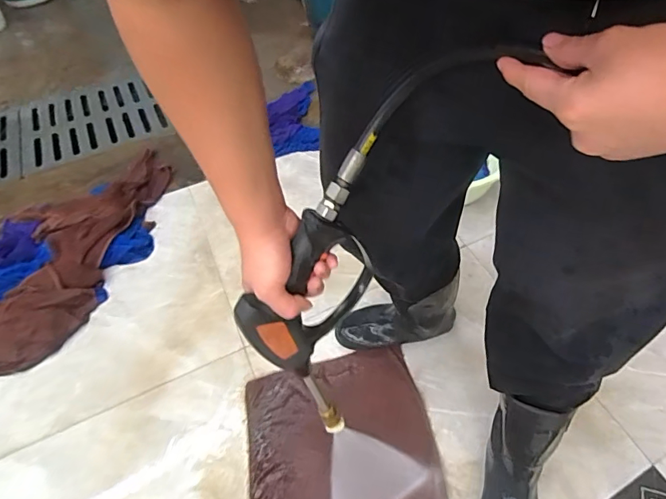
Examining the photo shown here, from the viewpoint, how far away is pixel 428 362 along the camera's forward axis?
38.36 inches

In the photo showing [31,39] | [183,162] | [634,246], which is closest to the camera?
[634,246]

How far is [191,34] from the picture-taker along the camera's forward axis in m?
0.367

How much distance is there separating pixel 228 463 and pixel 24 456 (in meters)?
0.376

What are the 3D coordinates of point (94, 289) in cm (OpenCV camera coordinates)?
(-54.9, 8.6, 117.0)

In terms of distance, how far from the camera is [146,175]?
1446mm

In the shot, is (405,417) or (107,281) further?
(107,281)

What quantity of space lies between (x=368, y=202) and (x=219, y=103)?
23.3 cm

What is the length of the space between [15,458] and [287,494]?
509 millimetres

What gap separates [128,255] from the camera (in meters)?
1.236

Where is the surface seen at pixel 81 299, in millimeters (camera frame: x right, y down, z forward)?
(-565, 108, 1150)

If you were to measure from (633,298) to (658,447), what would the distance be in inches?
22.96

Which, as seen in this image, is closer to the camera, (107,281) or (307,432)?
(307,432)

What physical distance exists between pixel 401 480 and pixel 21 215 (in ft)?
4.003

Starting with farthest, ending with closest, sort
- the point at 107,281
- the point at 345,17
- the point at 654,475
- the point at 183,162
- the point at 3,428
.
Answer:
1. the point at 183,162
2. the point at 107,281
3. the point at 3,428
4. the point at 654,475
5. the point at 345,17

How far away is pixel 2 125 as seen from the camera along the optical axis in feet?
5.813

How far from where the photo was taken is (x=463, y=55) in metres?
0.365

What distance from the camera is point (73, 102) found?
5.941ft

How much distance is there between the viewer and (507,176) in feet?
1.532

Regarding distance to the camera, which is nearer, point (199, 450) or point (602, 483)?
point (602, 483)

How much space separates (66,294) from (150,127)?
72.9 cm

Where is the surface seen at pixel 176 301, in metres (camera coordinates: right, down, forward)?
(-0.356, 0.117, 1.147)

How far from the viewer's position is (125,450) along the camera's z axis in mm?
953
